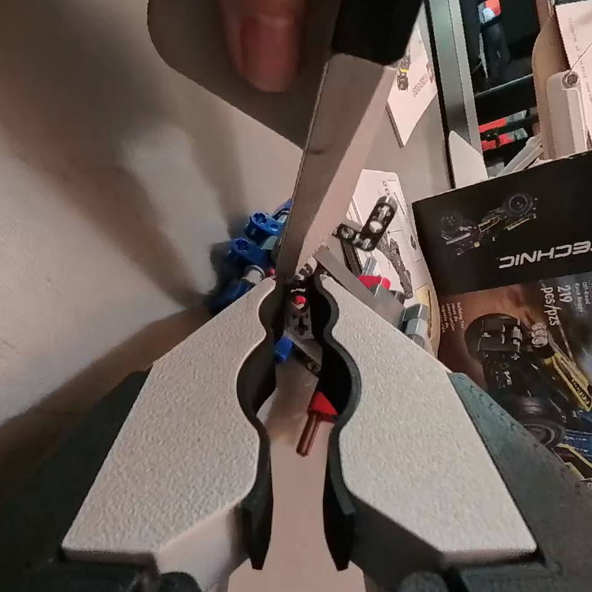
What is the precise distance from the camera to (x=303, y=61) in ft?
0.376

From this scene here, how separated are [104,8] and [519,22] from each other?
189.7cm

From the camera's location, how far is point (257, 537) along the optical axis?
0.075 meters

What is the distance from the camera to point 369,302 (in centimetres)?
17.1

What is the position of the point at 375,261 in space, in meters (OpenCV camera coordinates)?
(0.043, -0.017, 0.261)

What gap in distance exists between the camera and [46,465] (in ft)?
0.242

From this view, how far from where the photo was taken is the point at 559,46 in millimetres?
393

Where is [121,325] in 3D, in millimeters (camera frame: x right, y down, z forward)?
(-47, 9, 131)

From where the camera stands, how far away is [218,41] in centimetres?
11.8

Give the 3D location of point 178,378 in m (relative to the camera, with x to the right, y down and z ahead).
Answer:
(-0.022, 0.016, 0.092)

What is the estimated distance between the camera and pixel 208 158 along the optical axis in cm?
17.3

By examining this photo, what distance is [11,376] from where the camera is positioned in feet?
0.345

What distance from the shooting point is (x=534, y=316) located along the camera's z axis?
0.303 metres
